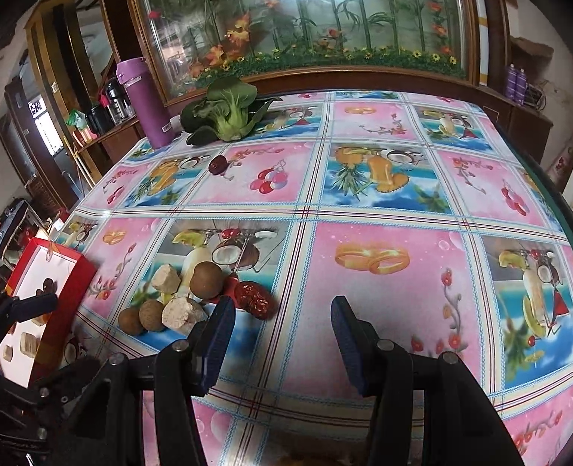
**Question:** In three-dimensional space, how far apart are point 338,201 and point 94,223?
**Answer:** 35.8 centimeters

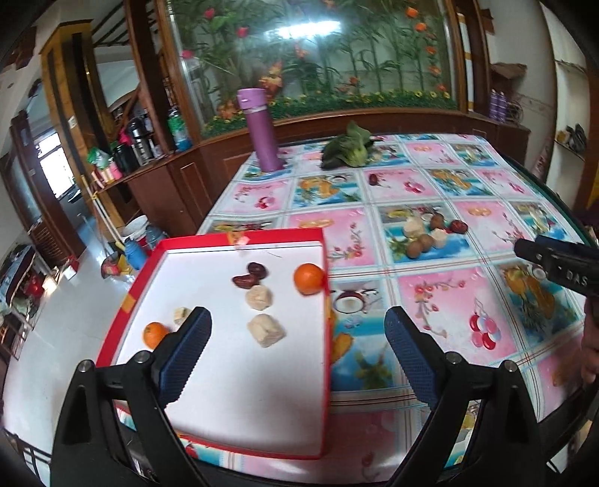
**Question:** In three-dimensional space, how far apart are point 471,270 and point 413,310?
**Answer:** 10.4 centimeters

